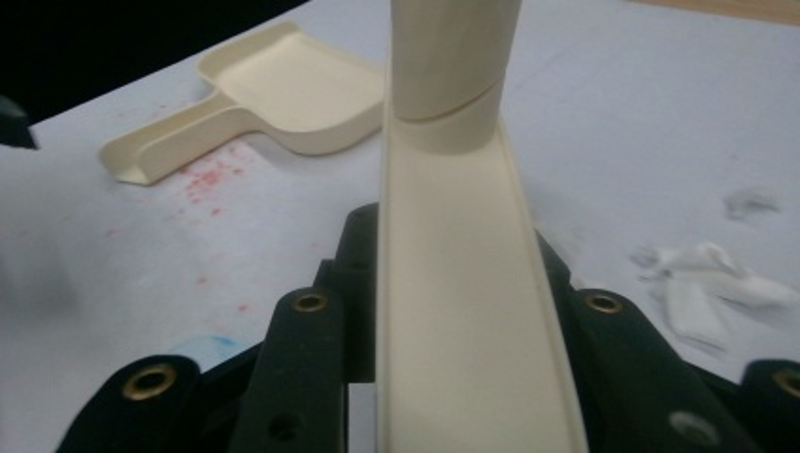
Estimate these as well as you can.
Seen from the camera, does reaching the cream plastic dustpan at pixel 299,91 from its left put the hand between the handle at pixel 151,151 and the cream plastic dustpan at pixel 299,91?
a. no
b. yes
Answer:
b
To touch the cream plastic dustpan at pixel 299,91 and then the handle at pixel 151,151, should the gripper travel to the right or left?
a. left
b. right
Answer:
a
